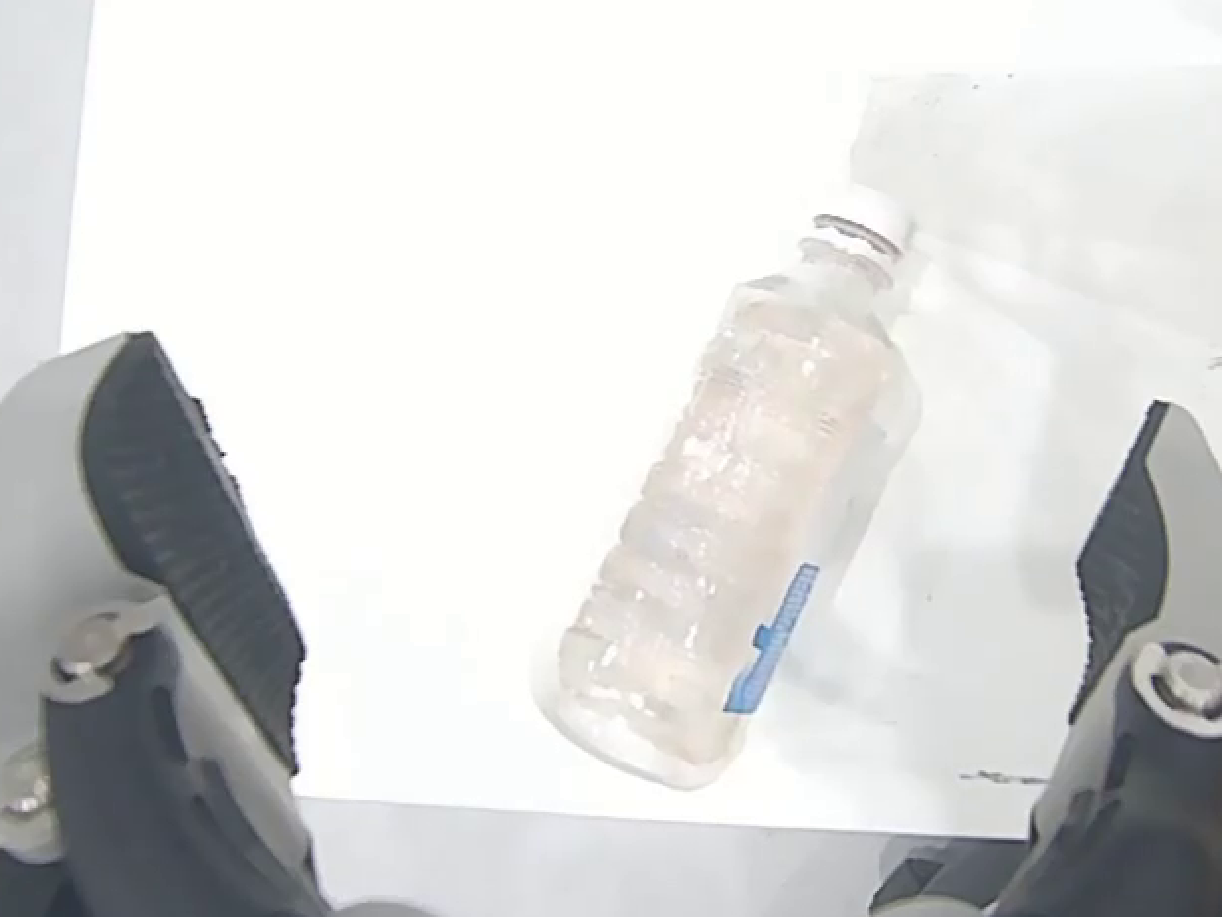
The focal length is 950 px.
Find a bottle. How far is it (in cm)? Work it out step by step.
Location: (747, 519)
Opposite edges: (622, 767), (899, 206)
Apparent size = √((899 − 622)² + (767 − 206)²) = 626 px
True size ≈ 18.1 cm
Depth = focal length × true size ÷ apparent size = 950 × 18.1 ÷ 626 = 27.5 cm
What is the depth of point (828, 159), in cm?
33.2
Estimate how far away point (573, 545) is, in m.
0.330
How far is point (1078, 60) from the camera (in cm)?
32.0
